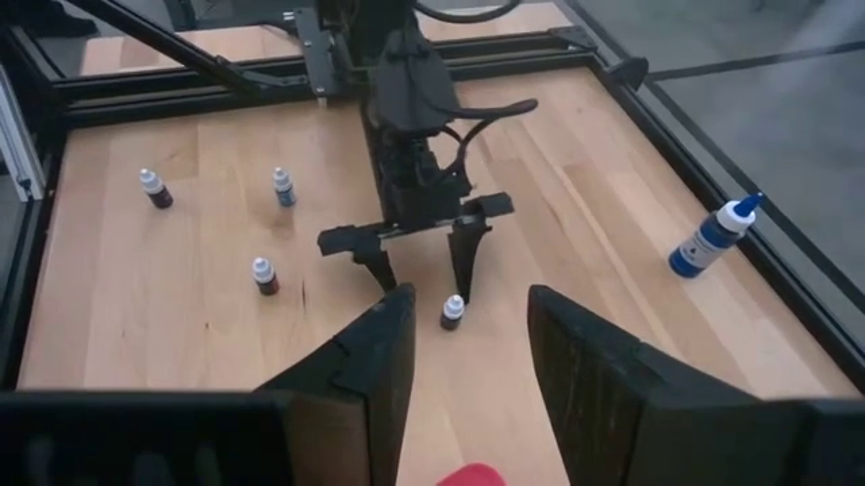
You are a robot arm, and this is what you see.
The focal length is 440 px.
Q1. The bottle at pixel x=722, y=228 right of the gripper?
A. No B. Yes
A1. B. Yes

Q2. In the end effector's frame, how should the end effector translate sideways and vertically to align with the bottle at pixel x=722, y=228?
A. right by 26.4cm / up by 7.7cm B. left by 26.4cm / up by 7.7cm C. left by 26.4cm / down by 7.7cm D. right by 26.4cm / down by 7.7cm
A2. D. right by 26.4cm / down by 7.7cm

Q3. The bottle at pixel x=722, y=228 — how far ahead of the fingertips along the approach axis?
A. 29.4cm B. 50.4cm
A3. A. 29.4cm

